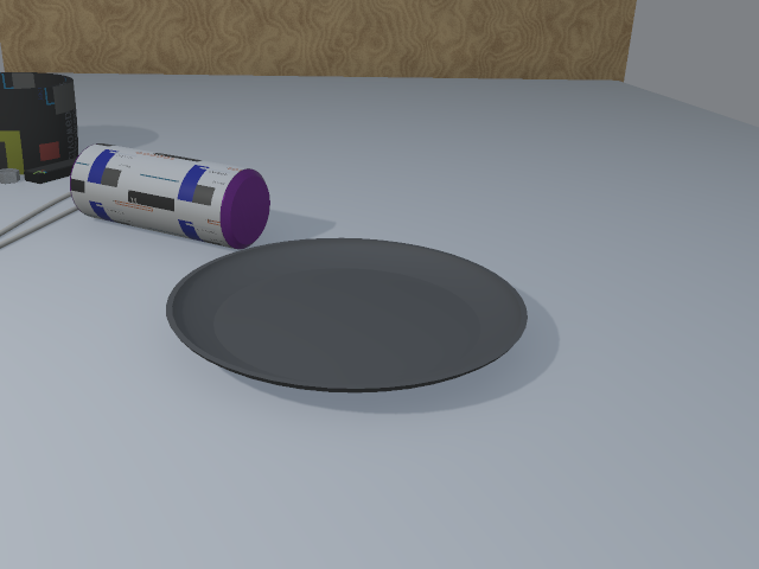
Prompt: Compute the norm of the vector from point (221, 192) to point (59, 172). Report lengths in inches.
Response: 9

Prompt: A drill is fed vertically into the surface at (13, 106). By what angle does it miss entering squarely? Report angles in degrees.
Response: 89

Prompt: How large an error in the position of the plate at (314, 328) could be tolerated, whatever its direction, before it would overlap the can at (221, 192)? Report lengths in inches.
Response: 1

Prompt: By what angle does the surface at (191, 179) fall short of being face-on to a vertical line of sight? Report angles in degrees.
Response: 41

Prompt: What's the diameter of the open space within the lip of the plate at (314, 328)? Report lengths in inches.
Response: 7

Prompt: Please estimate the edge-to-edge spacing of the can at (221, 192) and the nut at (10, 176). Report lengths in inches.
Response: 5

